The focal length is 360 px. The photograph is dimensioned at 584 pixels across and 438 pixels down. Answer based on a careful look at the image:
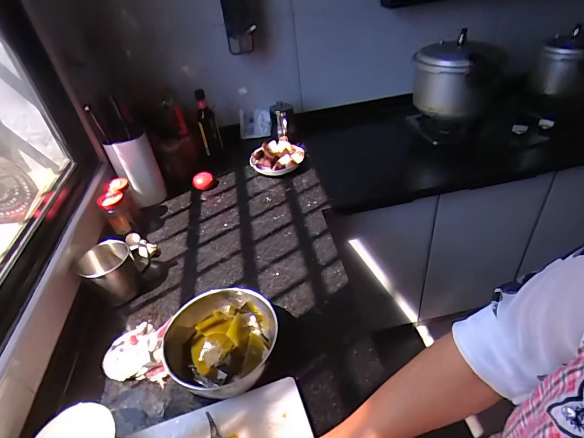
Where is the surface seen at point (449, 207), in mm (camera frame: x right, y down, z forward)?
(509, -38, 1173)

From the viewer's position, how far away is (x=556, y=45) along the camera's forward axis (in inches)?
46.42

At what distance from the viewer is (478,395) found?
0.35 metres

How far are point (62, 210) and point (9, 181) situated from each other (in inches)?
5.50

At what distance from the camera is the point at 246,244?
0.97m

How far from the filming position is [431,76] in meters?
1.13

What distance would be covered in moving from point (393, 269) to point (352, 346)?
70.8cm

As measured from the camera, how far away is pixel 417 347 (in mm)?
1526

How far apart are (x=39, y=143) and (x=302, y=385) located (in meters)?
0.98

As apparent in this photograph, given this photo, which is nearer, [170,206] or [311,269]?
[311,269]

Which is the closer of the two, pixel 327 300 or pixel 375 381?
pixel 375 381

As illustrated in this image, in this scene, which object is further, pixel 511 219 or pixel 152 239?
pixel 511 219

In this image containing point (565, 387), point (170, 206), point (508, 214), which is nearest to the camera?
point (565, 387)

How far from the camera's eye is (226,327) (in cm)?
72.5

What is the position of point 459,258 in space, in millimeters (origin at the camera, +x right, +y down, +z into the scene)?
(634, 150, 1371)

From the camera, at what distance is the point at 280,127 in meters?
1.40

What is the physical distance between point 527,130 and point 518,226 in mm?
339

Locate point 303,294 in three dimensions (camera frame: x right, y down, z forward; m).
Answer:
(0.025, 0.169, 0.809)

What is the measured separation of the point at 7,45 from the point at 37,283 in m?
0.57

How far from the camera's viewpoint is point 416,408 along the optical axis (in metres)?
0.36

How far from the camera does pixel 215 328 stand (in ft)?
2.34

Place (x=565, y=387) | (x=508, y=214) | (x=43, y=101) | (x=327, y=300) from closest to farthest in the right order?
(x=565, y=387) → (x=327, y=300) → (x=43, y=101) → (x=508, y=214)

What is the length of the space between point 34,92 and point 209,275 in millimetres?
631
